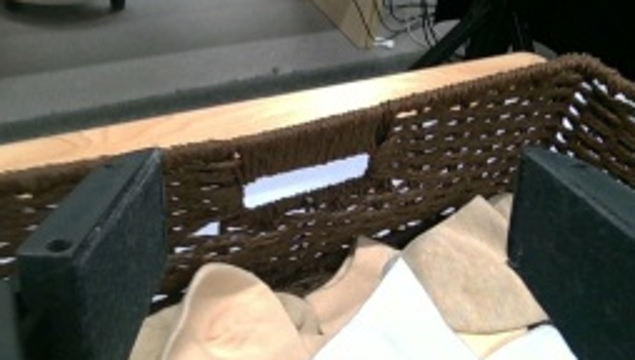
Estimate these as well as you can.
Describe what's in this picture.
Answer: Two dark gripper jaws reach over a brown woven basket holding beige and white fabric-like items, with a light wood surface and grey carpet behind.
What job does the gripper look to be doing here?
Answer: Probably picking cloth from a basket
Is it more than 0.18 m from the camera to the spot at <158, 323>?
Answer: yes
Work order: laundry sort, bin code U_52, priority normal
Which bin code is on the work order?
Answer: The bin code is U_52.
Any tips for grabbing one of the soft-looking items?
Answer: Pinch a raised fold gently and lift slowly so the others don't come along.
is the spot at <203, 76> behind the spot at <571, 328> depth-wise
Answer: yes
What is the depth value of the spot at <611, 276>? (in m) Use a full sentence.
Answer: The spot at <611, 276> appears at a camera distance of 0.078 m.
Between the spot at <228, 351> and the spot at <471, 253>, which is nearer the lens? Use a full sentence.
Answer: Measured from the camera, the closer of the spot at <471, 253> and the spot at <228, 351> is the spot at <228, 351>.
